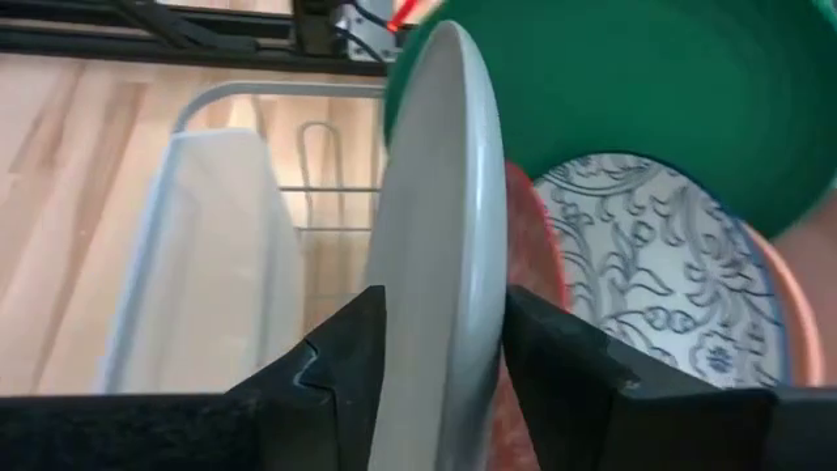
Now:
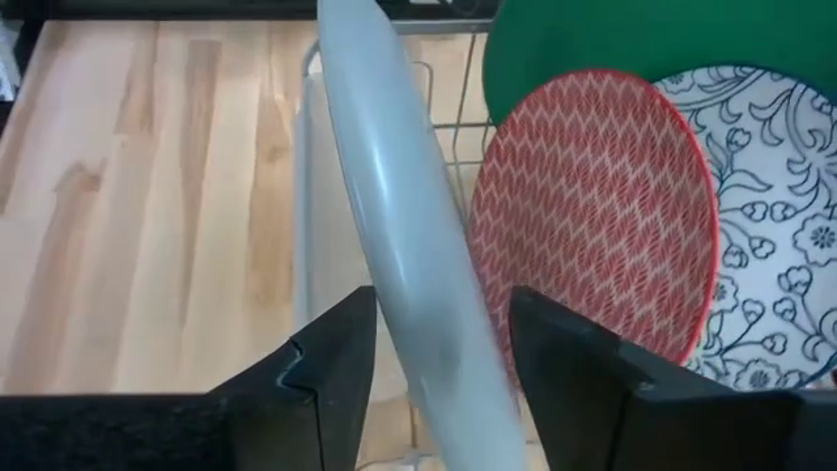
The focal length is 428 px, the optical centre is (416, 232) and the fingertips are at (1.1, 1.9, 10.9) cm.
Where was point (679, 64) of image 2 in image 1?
[587, 146]
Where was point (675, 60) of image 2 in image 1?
[583, 142]
